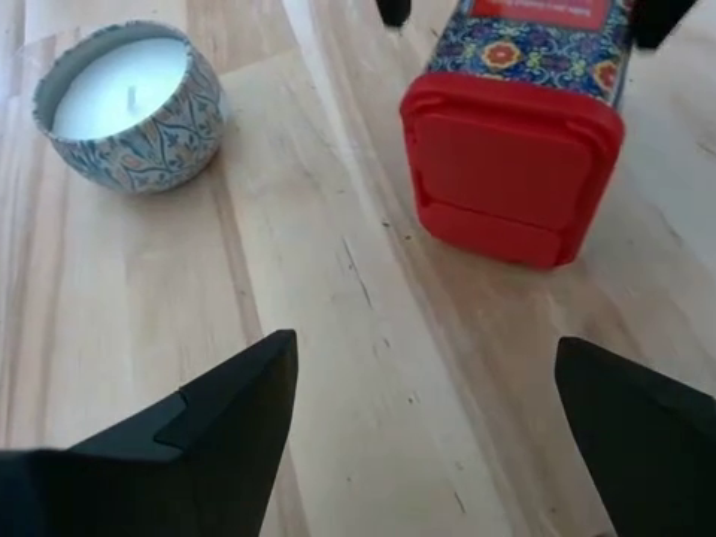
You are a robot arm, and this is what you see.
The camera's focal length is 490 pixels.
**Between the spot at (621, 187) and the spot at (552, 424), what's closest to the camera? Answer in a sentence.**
Of the spot at (621, 187) and the spot at (552, 424), the camera is closer to the spot at (552, 424).

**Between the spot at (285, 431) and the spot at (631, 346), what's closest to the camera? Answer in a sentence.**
Of the spot at (285, 431) and the spot at (631, 346), the camera is closer to the spot at (285, 431).

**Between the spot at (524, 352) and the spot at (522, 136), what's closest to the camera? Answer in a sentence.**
Of the spot at (524, 352) and the spot at (522, 136), the camera is closer to the spot at (522, 136).

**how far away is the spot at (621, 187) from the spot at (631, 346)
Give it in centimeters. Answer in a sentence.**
Measured in 3D, the distance from the spot at (631, 346) to the spot at (621, 187) is 5.4 cm.

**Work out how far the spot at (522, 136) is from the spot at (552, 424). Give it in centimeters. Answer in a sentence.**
As the crow flies, the spot at (522, 136) to the spot at (552, 424) is 7.7 cm.

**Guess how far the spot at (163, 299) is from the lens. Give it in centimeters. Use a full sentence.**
The camera's distance to the spot at (163, 299) comes out to 17.1 cm.

